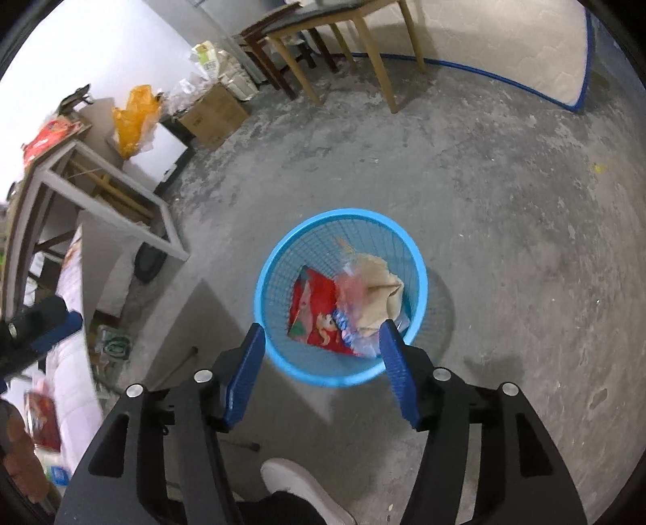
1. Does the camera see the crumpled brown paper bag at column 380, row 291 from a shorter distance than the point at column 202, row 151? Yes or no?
Yes
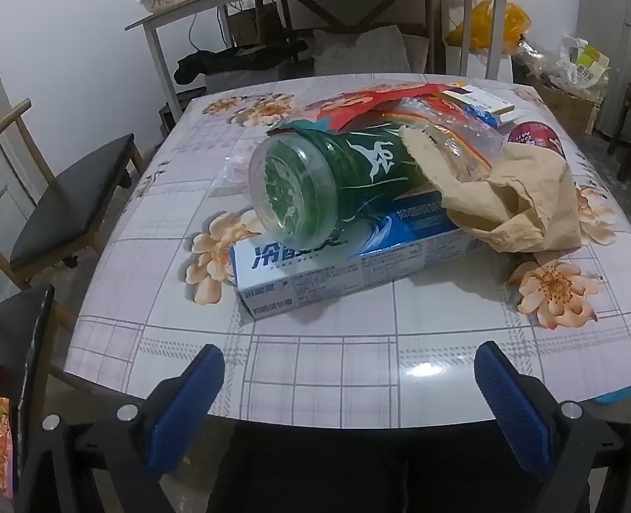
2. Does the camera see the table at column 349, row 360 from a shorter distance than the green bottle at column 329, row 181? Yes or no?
No
